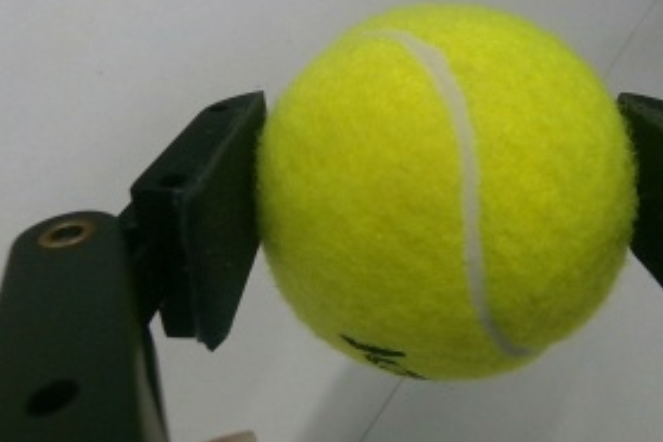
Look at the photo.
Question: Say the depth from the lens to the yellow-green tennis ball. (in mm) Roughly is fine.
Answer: 76

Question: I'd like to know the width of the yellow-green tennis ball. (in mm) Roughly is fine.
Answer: 65

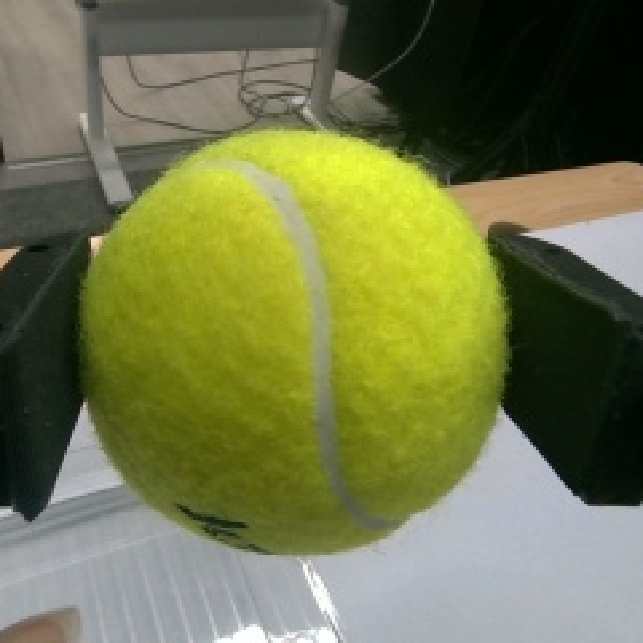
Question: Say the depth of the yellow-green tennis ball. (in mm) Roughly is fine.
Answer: 75

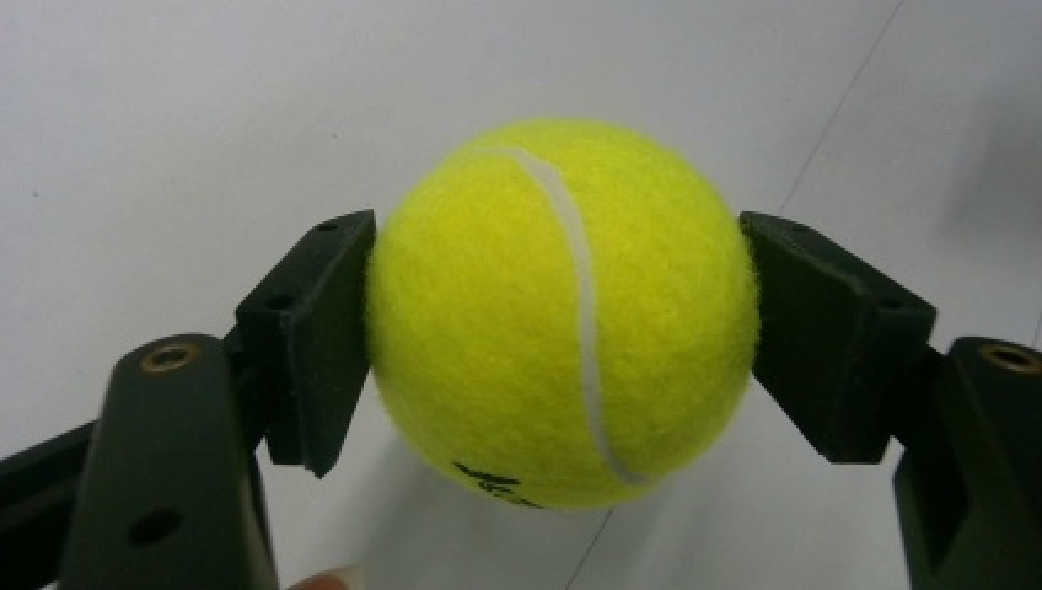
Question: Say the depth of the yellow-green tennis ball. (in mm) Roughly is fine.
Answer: 76

